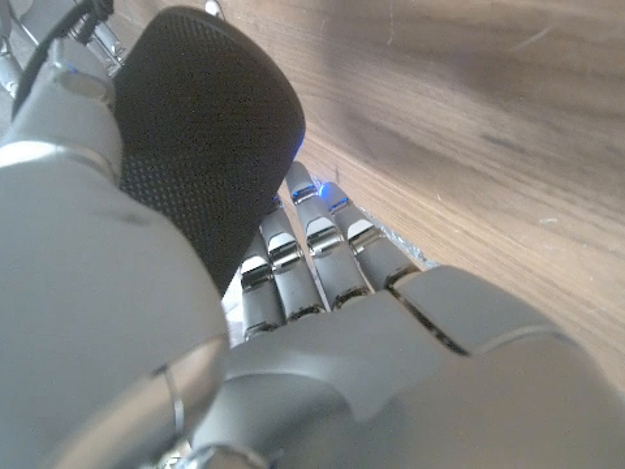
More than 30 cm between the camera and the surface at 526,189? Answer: No
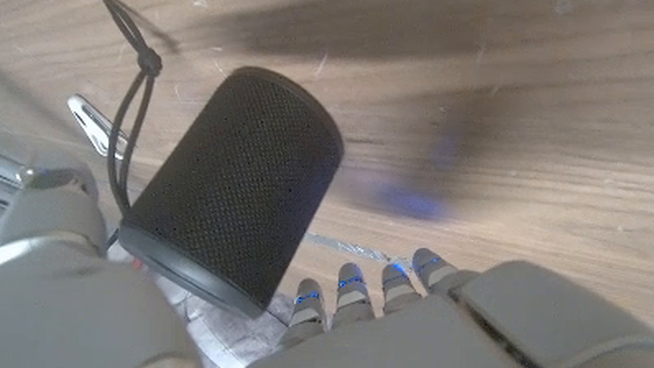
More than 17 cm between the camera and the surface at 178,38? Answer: Yes
